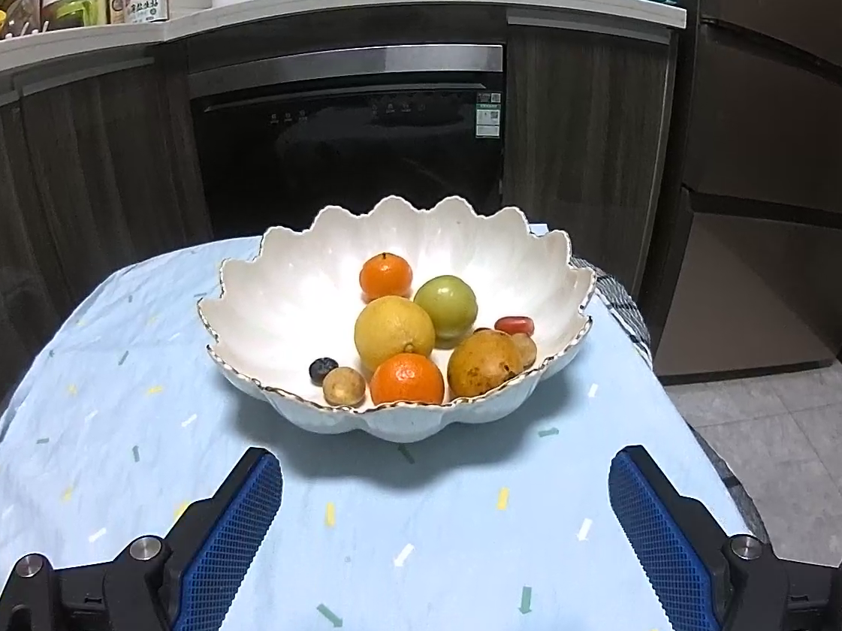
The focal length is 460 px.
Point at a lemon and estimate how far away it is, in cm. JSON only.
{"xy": [393, 326], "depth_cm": 29.0}
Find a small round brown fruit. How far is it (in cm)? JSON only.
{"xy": [344, 387], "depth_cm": 28.7}
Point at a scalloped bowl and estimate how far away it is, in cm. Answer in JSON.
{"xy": [289, 306], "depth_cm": 38.2}
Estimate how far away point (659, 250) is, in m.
0.899
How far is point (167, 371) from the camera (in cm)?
33.4
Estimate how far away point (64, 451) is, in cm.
24.9
